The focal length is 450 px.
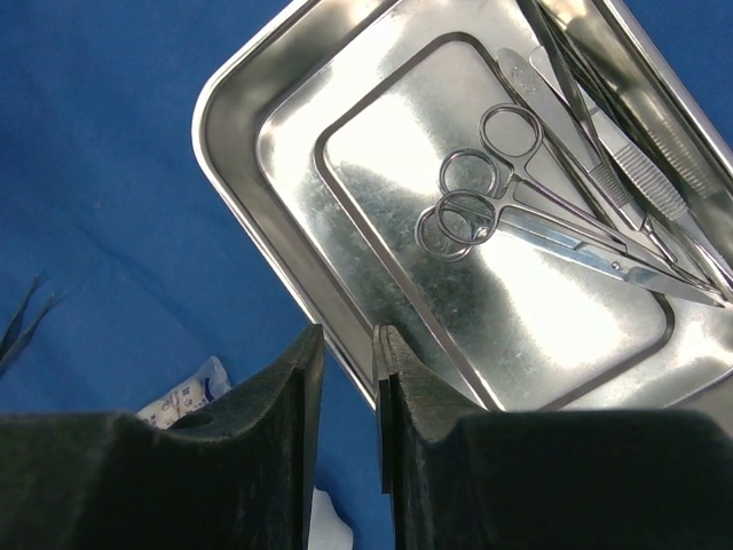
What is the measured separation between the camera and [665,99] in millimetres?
156

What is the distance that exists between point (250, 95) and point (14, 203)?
0.162m

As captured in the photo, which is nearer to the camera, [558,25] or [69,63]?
[558,25]

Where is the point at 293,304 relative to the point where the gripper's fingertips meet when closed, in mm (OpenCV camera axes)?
(-31, -4, 81)

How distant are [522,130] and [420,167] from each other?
0.158ft

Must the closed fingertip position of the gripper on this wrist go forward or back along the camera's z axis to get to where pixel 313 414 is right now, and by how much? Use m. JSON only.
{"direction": "back", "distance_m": 0.032}

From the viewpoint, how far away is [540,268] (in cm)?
20.6

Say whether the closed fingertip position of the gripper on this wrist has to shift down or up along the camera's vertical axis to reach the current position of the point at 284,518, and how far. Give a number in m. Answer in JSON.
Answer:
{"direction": "down", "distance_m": 0.023}

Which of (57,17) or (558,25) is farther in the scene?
(57,17)

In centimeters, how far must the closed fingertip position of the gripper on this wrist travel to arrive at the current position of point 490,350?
9.4

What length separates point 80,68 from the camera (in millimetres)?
237

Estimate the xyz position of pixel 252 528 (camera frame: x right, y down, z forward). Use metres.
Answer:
(-0.017, 0.036, 0.064)

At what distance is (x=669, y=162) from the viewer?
0.176m

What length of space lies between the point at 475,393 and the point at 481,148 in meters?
0.116

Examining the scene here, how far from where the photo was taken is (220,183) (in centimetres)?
18.6

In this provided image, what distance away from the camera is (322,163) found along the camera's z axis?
22.0 cm

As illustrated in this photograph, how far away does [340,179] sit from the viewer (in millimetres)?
219

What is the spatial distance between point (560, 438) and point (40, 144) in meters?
0.301

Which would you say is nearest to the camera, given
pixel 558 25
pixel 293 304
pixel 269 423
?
pixel 269 423

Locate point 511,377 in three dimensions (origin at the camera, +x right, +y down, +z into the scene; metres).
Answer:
(0.068, 0.048, 0.215)

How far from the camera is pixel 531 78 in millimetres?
197

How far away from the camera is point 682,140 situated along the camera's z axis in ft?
0.532

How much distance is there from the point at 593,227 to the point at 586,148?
3.5cm

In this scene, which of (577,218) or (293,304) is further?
(293,304)

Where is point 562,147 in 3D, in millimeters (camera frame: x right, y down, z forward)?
(86, -57, 198)

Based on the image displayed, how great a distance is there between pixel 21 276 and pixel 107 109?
0.110m

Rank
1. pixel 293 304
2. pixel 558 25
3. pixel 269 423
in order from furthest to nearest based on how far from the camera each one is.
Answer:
pixel 293 304
pixel 558 25
pixel 269 423
